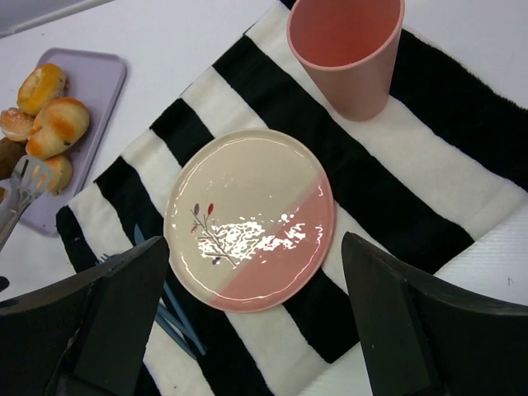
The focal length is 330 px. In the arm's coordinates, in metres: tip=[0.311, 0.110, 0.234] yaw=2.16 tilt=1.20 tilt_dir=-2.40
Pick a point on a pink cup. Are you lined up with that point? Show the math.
Pink cup: at (343, 41)
Where the gripper would land if lowered straight down: (335, 272)
Gap right in the image ≈ 0.037 m
Gap up in the image ≈ 0.206 m
Image right, in the arm's axes = (cos(yaw), sin(yaw)) = (cos(2.16), sin(2.16)) = (-0.556, 0.831)
Image up, in the arm's axes = (-sin(yaw), cos(yaw)) = (-0.831, -0.556)
Move = gap right × image right + gap up × image up = 0.037 × (-0.556, 0.831) + 0.206 × (-0.831, -0.556) = (-0.192, -0.084) m
New position = tip + move = (0.311, 0.110) + (-0.192, -0.084) = (0.119, 0.026) m
Length of the move = √((-0.192)² + (-0.084)²) = 0.210 m
Lined up (within 0.02 m)? 0.210 ≥ 0.02, so no
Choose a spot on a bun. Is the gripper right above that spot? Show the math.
Bun: at (63, 120)
Where the gripper would land if lowered straight down: (335, 272)
Gap right in the image ≈ -0.363 m
Gap up in the image ≈ 0.225 m
Image right, in the arm's axes = (cos(yaw), sin(yaw)) = (cos(2.16), sin(2.16)) = (-0.556, 0.831)
Image up, in the arm's axes = (-sin(yaw), cos(yaw)) = (-0.831, -0.556)
Move = gap right × image right + gap up × image up = -0.363 × (-0.556, 0.831) + 0.225 × (-0.831, -0.556) = (0.015, -0.427) m
New position = tip + move = (0.311, 0.110) + (0.015, -0.427) = (0.326, -0.317) m
Length of the move = √(0.015² + (-0.427)²) = 0.427 m
Lined up (within 0.02 m)? 0.427 ≥ 0.02, so no
